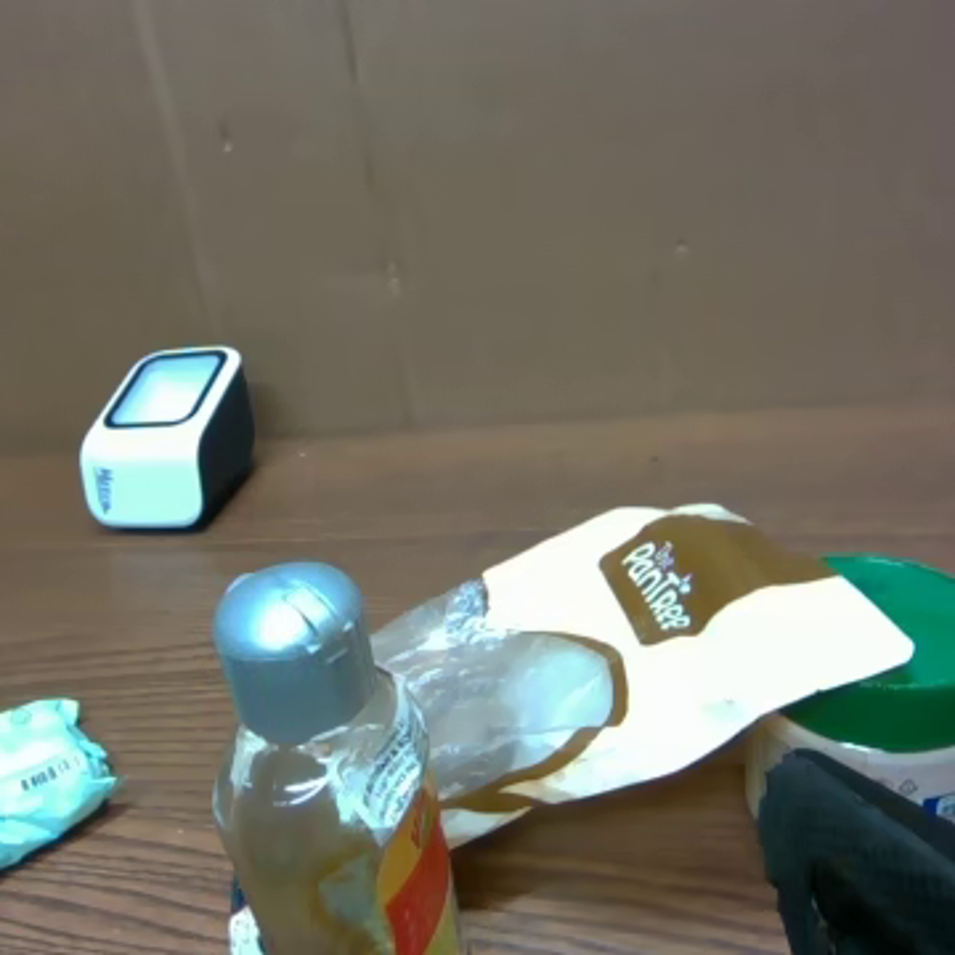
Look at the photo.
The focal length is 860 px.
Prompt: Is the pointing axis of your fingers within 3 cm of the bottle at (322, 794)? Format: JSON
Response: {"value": false}

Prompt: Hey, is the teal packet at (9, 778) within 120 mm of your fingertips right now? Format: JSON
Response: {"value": false}

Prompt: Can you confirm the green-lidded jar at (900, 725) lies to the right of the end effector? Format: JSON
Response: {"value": true}

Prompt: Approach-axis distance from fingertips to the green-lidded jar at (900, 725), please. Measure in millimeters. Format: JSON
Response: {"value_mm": 109}

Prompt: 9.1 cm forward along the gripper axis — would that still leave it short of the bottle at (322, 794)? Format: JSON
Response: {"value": false}

